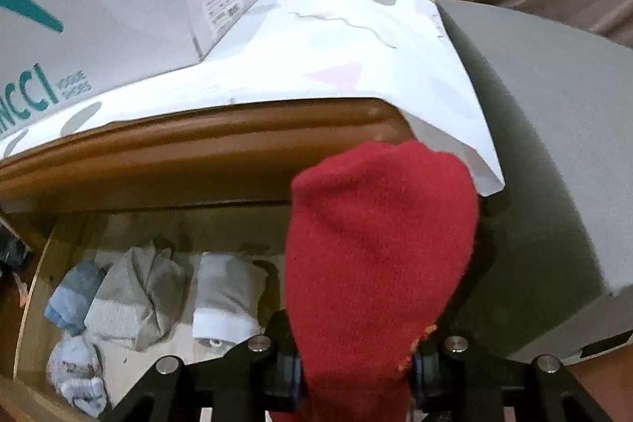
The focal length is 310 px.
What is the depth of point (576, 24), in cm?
34.3
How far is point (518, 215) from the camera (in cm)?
16.3
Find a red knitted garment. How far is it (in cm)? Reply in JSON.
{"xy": [377, 252], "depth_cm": 7.6}
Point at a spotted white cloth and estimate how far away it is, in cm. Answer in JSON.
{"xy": [342, 56], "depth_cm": 12.7}
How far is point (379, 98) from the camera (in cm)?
10.9
